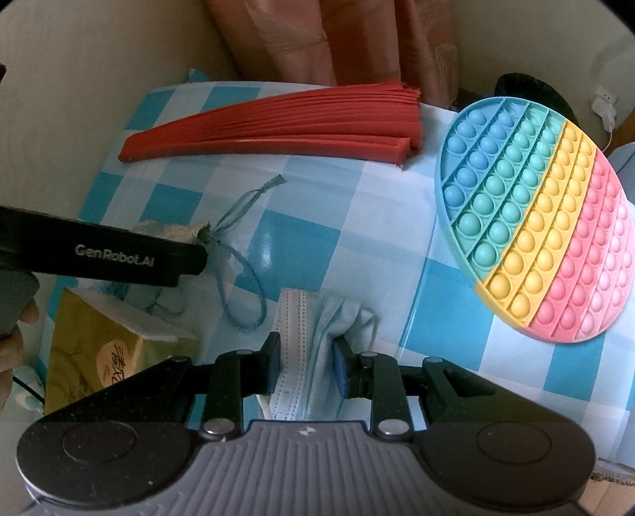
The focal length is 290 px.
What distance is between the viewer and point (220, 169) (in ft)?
0.706

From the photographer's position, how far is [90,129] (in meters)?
0.226

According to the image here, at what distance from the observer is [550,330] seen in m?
0.137

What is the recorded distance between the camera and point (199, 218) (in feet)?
0.684

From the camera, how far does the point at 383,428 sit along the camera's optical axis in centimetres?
5.6

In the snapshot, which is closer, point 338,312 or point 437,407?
point 437,407

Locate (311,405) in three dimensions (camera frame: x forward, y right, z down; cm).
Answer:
(12.9, 0.1, 6.2)

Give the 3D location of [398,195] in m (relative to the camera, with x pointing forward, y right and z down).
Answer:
(0.184, 0.059, -0.051)

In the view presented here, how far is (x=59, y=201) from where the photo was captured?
0.727 feet

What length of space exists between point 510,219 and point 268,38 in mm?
291

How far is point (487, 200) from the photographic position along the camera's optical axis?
0.161m

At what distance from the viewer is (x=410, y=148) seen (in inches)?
6.95

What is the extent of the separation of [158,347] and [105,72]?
29.9cm

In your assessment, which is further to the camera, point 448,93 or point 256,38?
point 448,93

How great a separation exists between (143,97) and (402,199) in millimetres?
323

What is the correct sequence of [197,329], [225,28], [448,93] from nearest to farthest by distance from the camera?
[197,329], [225,28], [448,93]

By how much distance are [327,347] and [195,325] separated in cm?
10.2

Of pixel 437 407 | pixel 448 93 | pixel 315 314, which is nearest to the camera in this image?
pixel 437 407

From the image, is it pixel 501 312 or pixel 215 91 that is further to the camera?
pixel 215 91

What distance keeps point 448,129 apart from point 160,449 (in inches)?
8.90

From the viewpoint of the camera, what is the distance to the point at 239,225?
0.200 meters

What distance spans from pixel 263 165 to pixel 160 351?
0.480 ft

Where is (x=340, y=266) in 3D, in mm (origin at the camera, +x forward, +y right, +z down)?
(181, 19, -4)
